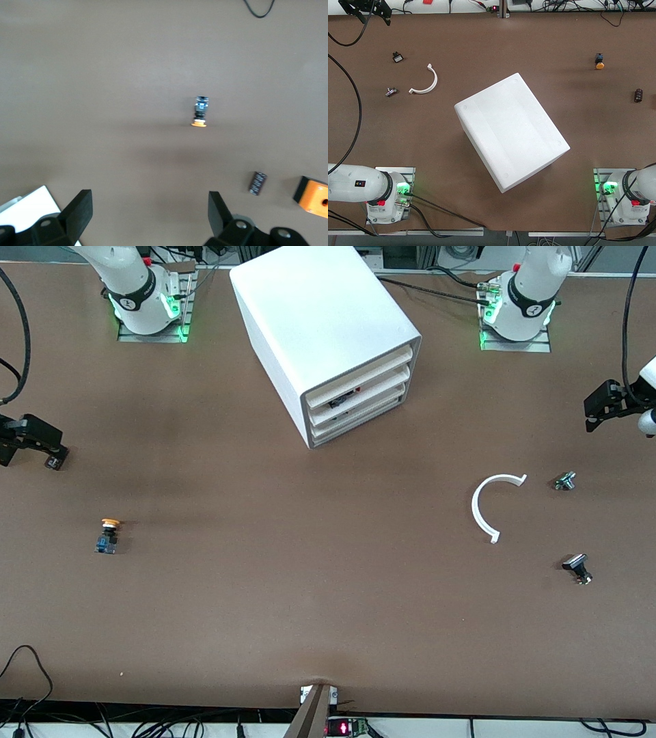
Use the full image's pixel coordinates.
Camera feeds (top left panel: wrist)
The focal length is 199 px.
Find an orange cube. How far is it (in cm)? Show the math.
Pixel: (314, 195)
Edges: (308, 212), (319, 180)
Apparent size = sqrt((319 - 308)^2 + (212 - 180)^2) = 34 px
Physical size: about 8.7 cm
Distance from the camera = focal length * physical size / apparent size = 199 * 8.7 / 34 = 50.9 cm
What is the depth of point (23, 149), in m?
0.604
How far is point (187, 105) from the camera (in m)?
0.554
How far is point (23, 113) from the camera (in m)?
0.588
